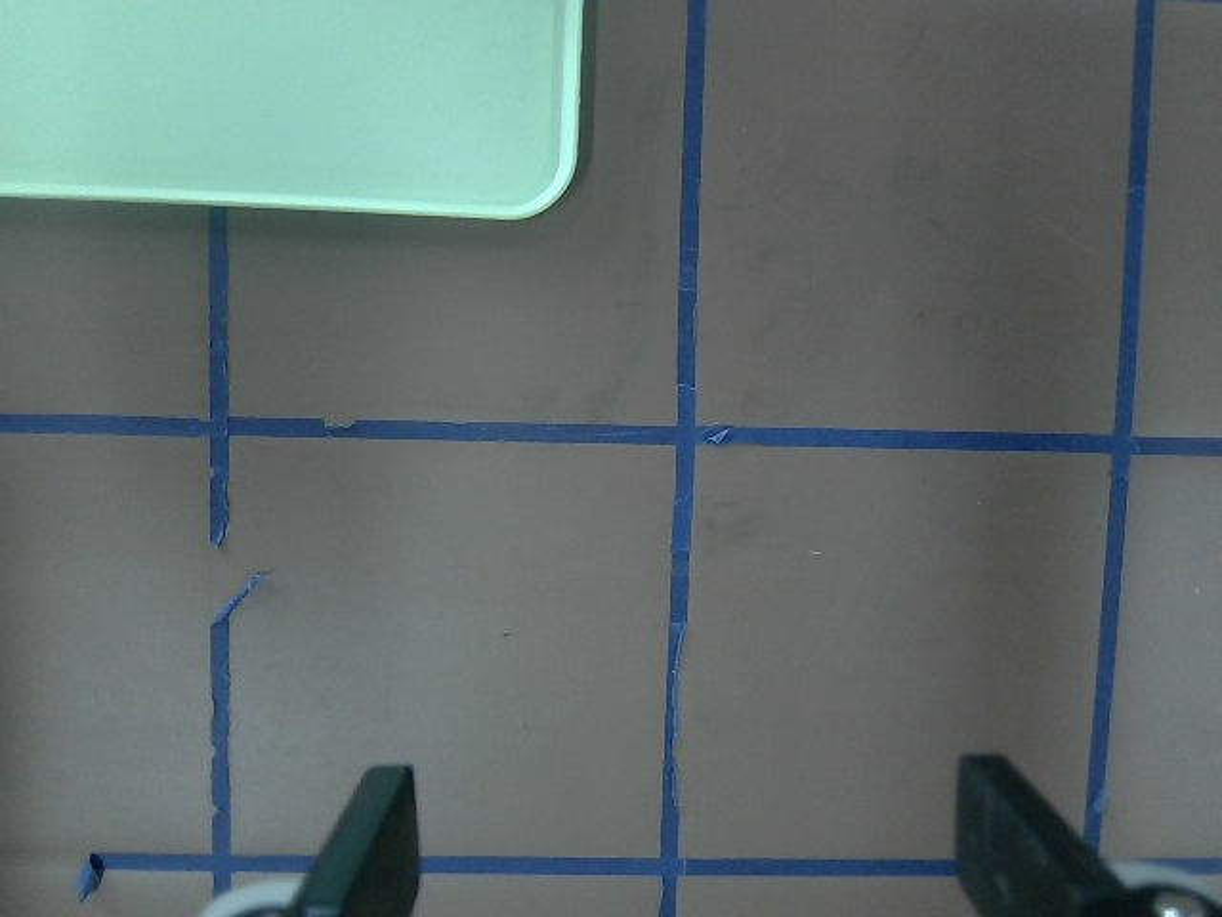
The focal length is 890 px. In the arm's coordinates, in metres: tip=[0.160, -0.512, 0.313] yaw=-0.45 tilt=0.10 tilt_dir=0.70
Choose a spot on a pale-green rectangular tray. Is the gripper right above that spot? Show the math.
Pale-green rectangular tray: pixel (388, 106)
Where the gripper would land: (620, 562)
Gap right in the picture: about -0.112 m
Gap up in the picture: about 0.236 m
Picture right, in the arm's axes = (cos(yaw), sin(yaw)) = (cos(-0.45), sin(-0.45)) = (0.900, -0.435)
Picture up, in the arm's axes = (-sin(yaw), cos(yaw)) = (0.435, 0.900)
Move = gap right * picture right + gap up * picture up = -0.112 * (0.900, -0.435) + 0.236 * (0.435, 0.900) = (0.002, 0.261) m
Target = tip + move = (0.160, -0.512) + (0.002, 0.261) = (0.162, -0.251) m
Distance to move = sqrt(0.002^2 + 0.261^2) = 0.261 m
Lined up (within 0.02 m)? 0.261 >= 0.02, so no
